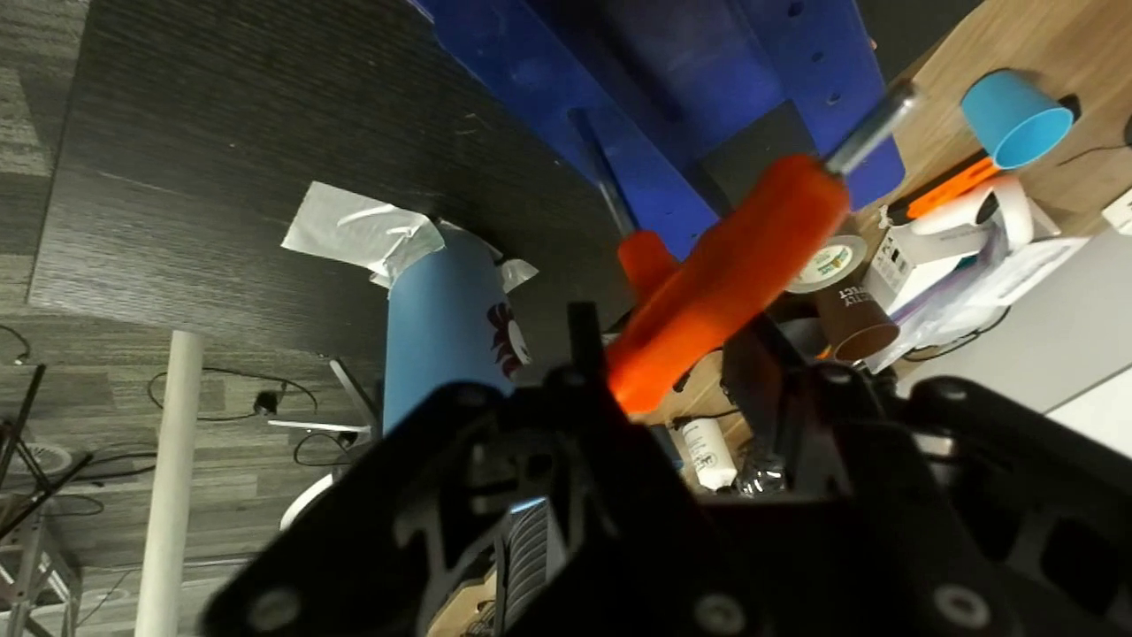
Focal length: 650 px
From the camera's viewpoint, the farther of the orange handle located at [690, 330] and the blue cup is the blue cup.
